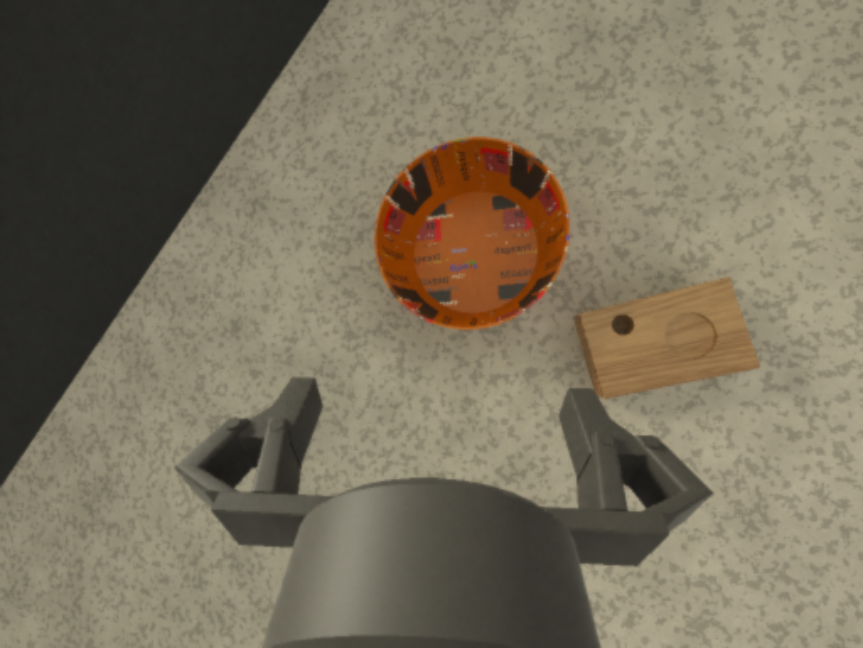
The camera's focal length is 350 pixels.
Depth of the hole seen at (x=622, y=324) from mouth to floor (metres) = 0.018
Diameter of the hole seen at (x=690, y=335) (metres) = 0.035
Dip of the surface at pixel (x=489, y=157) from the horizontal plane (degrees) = 79
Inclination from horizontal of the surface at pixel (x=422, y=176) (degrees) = 79
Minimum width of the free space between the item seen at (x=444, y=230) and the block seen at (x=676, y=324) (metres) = 0.036
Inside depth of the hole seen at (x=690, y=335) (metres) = 0.004
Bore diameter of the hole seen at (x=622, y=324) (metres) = 0.017
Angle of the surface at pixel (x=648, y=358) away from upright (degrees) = 90
